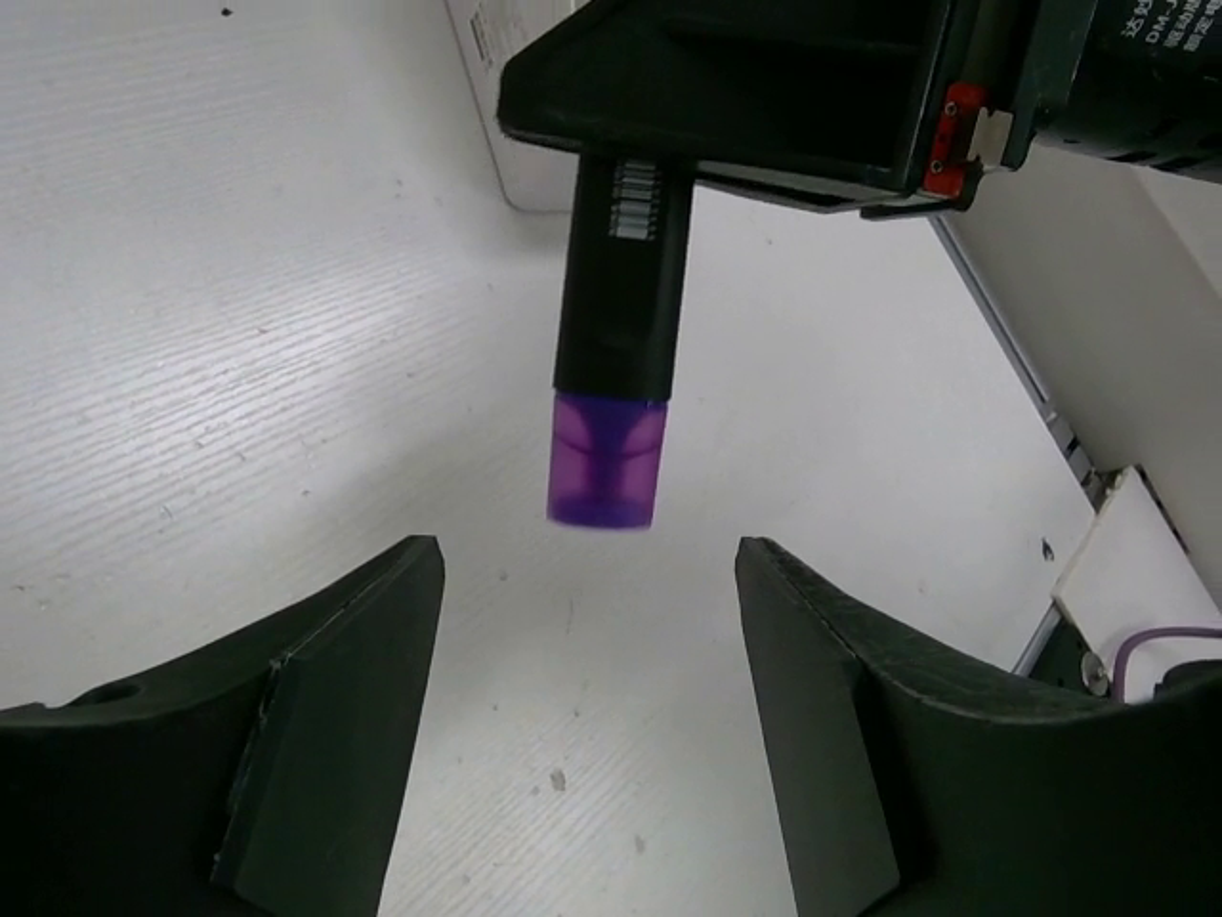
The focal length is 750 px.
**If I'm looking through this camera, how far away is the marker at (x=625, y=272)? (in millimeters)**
159 mm.

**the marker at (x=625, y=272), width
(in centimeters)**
2.5 cm.

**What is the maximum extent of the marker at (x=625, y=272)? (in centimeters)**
8.0 cm.

